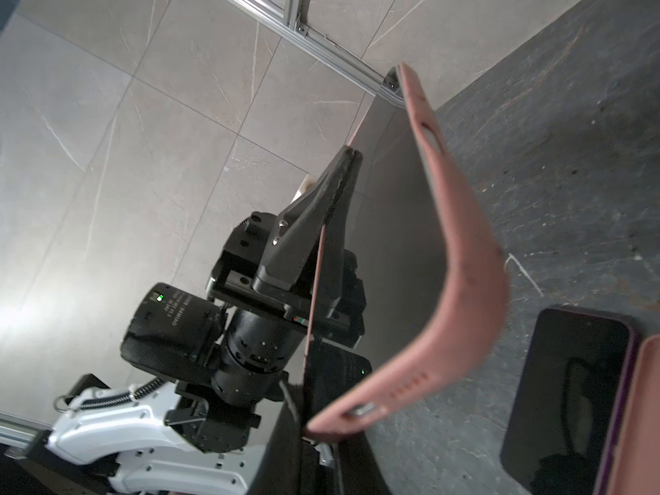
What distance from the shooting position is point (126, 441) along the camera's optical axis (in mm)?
263

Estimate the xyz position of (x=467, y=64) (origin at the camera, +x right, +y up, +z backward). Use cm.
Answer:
(29.3, 36.7, -60.8)

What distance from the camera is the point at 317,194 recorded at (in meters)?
0.156

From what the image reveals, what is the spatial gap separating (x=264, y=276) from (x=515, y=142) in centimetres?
43.7

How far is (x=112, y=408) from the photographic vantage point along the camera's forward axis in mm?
277

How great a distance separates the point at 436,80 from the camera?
2.222 feet

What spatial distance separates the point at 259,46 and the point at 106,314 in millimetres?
697

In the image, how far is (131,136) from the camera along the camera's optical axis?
0.611 m

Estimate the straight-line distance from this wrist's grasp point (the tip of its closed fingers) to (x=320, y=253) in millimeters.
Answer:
64

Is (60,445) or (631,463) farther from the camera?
(60,445)

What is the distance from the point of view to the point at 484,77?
1.877 ft

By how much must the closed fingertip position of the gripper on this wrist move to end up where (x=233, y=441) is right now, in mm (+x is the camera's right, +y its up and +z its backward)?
(-72, -94, -123)

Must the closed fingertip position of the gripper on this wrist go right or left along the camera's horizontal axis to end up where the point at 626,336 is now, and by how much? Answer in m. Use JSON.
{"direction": "right", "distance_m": 0.230}

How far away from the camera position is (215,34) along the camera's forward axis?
2.158ft

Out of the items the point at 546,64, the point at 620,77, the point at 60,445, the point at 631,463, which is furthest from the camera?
the point at 546,64

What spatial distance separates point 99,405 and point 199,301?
0.200 meters

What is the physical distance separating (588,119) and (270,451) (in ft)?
1.460

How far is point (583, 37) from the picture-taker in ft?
1.262

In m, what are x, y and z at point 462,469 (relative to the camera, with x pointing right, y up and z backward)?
(0.139, -0.219, -0.297)

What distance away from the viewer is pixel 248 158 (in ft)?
2.226

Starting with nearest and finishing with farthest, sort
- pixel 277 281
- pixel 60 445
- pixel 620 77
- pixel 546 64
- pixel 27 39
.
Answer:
pixel 277 281, pixel 60 445, pixel 620 77, pixel 546 64, pixel 27 39

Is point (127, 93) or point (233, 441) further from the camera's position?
point (127, 93)

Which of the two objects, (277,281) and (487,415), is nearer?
(277,281)

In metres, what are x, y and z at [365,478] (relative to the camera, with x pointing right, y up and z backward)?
(0.008, -0.046, -0.059)

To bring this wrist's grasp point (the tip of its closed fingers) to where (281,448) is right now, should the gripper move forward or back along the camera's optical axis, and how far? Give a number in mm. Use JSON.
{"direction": "back", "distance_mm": 33}

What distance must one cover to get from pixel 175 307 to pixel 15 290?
0.649 m

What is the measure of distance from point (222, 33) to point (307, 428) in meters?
0.836
